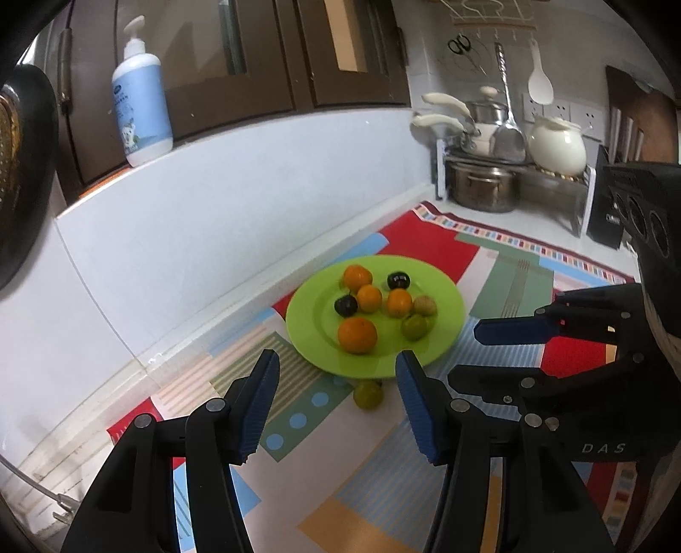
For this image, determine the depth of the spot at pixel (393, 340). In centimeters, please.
Around 28.2 cm
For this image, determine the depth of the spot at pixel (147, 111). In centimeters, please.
Around 16.5 cm
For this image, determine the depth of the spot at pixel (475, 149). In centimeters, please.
Around 49.2 cm
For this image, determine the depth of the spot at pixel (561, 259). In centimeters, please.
Around 35.2 cm
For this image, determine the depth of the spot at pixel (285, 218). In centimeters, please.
Around 34.2 cm
